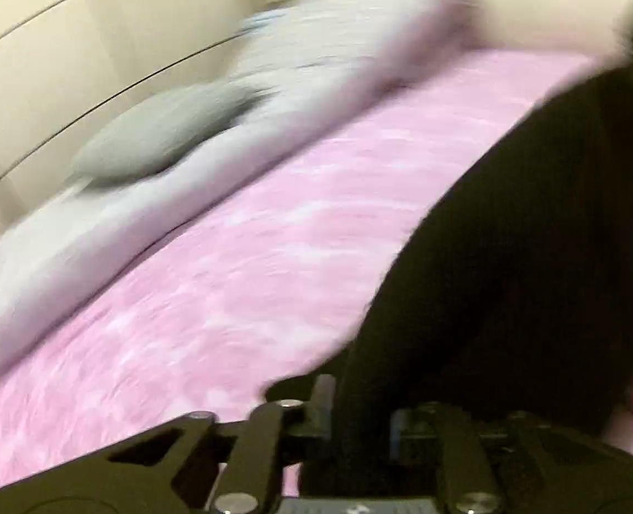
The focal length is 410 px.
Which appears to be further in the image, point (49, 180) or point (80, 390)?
point (49, 180)

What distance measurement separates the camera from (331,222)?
23.89 inches

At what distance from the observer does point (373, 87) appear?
95.9cm

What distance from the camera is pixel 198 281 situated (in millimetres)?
593

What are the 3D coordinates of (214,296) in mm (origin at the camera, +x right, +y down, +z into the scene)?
(-142, 52, 554)

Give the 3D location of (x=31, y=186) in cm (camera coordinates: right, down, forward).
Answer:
(-140.8, -36.7, 164.7)

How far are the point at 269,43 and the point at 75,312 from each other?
3.492 ft

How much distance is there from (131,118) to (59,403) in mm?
653

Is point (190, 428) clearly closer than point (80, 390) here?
Yes

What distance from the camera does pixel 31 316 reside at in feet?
2.00

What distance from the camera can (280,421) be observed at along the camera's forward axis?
91 mm

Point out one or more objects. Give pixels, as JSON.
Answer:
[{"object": "black garment", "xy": [542, 243]}]

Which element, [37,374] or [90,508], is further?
[37,374]

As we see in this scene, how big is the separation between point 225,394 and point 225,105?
0.70 metres

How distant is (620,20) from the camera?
0.78m

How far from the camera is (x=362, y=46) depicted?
923 millimetres

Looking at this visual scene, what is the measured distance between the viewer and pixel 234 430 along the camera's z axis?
88 millimetres

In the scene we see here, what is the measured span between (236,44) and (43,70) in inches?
44.14
